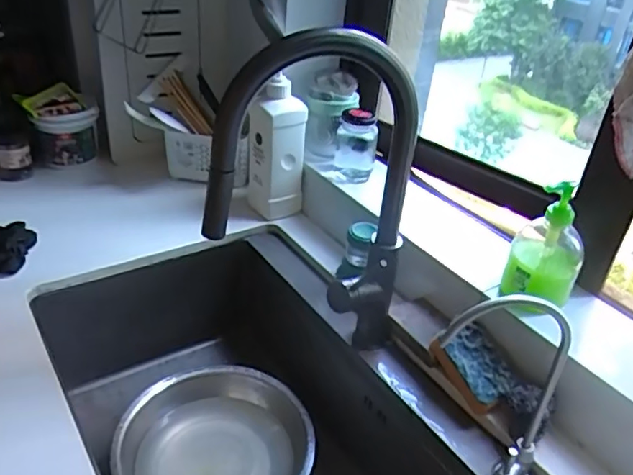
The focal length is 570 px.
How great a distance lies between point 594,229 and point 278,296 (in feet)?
1.774

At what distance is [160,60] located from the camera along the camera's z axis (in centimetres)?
113.6

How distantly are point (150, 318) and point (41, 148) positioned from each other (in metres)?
0.404

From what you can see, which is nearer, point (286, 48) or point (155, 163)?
point (286, 48)

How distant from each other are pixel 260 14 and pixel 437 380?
69.9 centimetres

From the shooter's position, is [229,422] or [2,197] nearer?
[229,422]

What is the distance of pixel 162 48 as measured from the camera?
1.137 m

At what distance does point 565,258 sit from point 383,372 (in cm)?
28.1

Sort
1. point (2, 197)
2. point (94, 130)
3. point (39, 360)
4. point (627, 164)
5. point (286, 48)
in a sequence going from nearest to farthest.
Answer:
point (286, 48)
point (627, 164)
point (39, 360)
point (2, 197)
point (94, 130)

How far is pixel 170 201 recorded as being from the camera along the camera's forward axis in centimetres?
104.2

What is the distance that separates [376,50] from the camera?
58.9 cm

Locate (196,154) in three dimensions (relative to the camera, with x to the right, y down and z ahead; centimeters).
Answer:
(-23.5, -16.2, 110.8)

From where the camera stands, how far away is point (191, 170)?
112.5 cm

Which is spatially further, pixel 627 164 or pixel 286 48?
pixel 627 164

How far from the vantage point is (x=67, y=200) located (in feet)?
3.354

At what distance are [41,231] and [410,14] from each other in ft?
2.732

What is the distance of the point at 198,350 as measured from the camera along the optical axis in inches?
41.30

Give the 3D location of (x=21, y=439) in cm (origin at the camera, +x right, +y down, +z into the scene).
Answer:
(-31.9, 21.9, 61.4)

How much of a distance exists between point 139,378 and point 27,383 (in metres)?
0.331

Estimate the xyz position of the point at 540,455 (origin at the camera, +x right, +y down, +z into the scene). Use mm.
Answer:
(251, 244, 635)

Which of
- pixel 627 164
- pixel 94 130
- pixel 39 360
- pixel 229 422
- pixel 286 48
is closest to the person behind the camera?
pixel 286 48

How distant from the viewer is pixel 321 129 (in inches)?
39.92

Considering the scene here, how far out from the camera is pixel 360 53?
58.9cm
